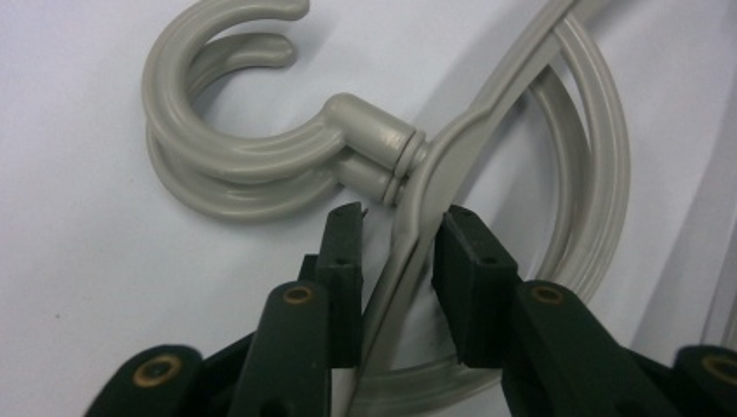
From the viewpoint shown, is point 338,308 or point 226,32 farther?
point 226,32

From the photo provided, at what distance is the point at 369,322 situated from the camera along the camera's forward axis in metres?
0.089

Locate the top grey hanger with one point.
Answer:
[485,112]

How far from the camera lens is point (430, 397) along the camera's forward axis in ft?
0.299

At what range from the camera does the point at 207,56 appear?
0.108m

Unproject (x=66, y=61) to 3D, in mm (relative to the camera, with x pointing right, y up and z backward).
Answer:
(-106, 52, -132)

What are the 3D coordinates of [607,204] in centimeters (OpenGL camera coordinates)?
(6.3, 0.1, -9.8)

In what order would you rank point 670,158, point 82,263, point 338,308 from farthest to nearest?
point 670,158 > point 82,263 > point 338,308

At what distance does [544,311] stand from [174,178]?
10.7 cm

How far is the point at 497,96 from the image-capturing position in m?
0.100

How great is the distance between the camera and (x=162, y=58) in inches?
3.91

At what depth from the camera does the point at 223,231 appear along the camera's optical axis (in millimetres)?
120

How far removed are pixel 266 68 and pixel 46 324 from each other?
10.6 cm

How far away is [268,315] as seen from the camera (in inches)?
2.40

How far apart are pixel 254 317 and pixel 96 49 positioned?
11.2 centimetres

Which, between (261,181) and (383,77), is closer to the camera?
(261,181)

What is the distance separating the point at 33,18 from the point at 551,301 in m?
0.188

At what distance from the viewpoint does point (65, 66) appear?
0.131 metres
